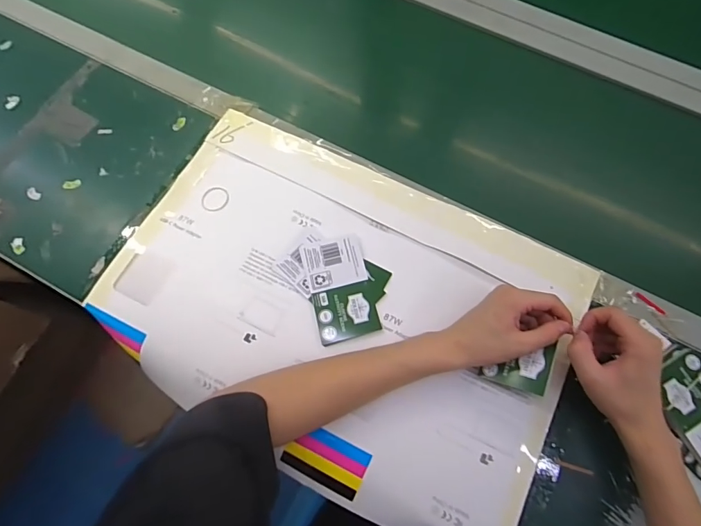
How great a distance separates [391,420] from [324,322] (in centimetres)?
13.3

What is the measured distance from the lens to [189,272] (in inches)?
21.04

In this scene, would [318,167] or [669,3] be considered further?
[669,3]

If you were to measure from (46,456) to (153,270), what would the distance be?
1059 mm

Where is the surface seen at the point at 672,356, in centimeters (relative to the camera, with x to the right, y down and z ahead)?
(36.4, 10.5, 44.0)

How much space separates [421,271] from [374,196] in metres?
0.128

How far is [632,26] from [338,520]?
3.829 feet

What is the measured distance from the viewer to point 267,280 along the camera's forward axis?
20.50 inches

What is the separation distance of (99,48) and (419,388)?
0.696 metres

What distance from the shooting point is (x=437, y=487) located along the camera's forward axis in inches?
16.80

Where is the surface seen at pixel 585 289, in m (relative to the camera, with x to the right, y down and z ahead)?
(0.286, 0.031, 0.483)

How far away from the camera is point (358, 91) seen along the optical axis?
1326 mm

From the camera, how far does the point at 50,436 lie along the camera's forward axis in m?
1.243

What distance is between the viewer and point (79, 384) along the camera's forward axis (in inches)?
48.35

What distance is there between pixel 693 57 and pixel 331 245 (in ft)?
3.373

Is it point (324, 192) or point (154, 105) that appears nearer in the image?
point (324, 192)

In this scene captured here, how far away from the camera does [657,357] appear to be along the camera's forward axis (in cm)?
36.8

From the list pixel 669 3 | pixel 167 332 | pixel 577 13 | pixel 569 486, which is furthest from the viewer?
pixel 577 13

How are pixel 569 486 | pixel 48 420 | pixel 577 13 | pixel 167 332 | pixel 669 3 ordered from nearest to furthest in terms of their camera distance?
pixel 569 486 < pixel 167 332 < pixel 669 3 < pixel 577 13 < pixel 48 420

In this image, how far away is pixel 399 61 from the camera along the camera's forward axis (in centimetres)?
123.3

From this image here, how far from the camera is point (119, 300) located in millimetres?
533

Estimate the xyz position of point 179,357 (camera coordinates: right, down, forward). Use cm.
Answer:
(-19.2, 10.7, 50.2)

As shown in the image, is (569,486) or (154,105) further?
(154,105)
